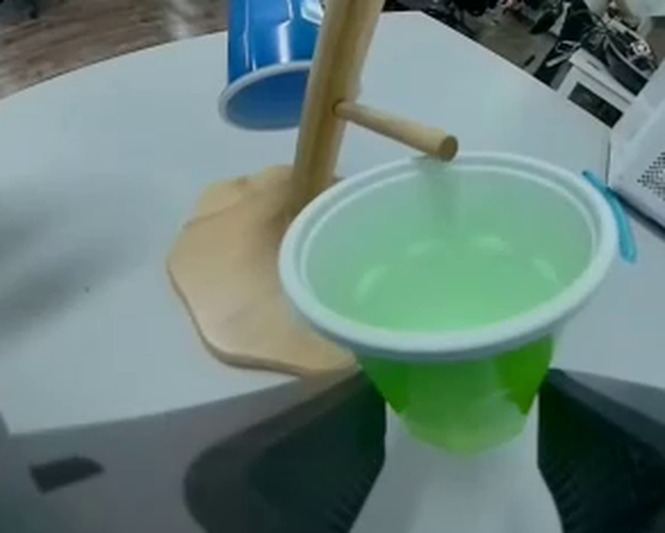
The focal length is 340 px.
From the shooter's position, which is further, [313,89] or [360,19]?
[313,89]

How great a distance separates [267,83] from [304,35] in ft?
0.09

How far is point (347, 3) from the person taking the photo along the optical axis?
0.10 meters

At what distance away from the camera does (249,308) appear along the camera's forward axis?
0.20 m

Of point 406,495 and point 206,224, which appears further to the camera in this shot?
point 206,224

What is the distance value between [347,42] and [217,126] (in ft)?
0.74

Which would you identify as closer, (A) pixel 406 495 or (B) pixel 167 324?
(A) pixel 406 495

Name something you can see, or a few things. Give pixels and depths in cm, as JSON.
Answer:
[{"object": "green cup", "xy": [447, 272], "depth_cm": 9.5}]

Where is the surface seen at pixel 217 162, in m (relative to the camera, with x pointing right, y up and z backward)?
(-0.096, 0.080, -0.280)

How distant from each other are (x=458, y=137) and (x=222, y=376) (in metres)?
0.34

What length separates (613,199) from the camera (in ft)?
1.14

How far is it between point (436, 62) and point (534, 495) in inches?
23.28

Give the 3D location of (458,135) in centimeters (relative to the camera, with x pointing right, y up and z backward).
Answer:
(14.6, 15.8, -37.1)

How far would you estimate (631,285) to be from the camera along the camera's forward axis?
0.27 m

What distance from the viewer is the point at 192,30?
1.88m

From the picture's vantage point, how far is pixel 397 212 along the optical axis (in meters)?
0.10

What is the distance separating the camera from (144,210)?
243 mm

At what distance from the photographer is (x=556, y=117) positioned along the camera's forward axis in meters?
0.48
